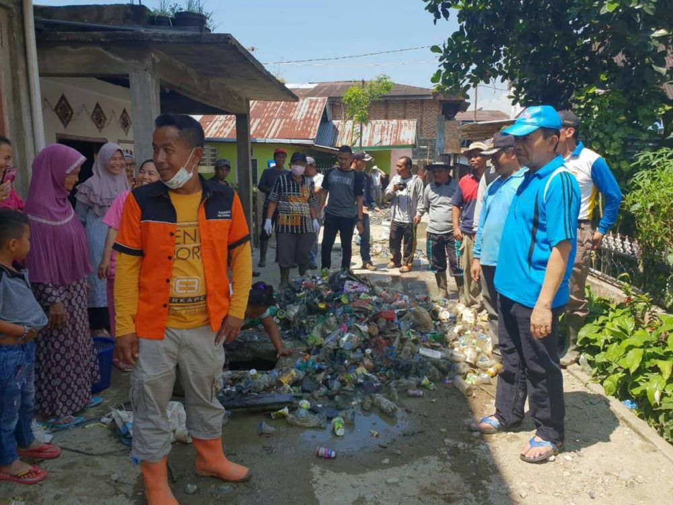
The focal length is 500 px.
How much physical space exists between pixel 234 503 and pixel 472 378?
98.6 inches

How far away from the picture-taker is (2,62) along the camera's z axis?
416cm

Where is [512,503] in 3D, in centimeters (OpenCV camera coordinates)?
(98, 140, 280)

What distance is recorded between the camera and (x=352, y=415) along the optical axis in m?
3.78

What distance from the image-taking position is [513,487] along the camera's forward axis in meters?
2.94

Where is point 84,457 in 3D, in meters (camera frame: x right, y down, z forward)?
(-1.56, 1.27, 3.10)

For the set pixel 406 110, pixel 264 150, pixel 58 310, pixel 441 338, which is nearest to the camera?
pixel 58 310

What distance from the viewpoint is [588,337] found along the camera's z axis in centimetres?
469

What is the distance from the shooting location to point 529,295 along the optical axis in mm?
3066

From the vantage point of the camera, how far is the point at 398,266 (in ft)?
30.1

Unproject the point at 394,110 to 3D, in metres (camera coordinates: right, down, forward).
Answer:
(3.84, -9.34, 33.06)

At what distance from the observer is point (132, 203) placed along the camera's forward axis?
2451mm

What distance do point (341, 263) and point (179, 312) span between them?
6564mm

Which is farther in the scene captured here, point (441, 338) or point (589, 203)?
point (441, 338)

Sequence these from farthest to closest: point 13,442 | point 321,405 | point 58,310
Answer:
point 321,405 → point 58,310 → point 13,442

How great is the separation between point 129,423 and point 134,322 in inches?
47.8

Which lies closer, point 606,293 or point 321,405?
point 321,405

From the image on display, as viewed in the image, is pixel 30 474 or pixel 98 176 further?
pixel 98 176

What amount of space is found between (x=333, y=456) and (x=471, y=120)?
44.4 m

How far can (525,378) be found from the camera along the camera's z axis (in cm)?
338

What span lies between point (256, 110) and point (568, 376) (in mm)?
19728

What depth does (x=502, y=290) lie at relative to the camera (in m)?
3.25

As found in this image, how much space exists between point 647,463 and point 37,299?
4097mm
